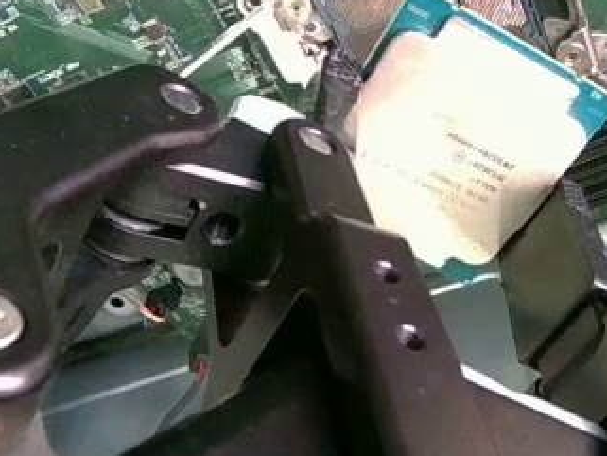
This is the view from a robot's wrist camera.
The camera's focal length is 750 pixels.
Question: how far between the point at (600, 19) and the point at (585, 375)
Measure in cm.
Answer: 13.9

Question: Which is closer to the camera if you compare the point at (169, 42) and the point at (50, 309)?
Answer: point at (50, 309)

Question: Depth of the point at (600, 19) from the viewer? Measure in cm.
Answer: 21.3

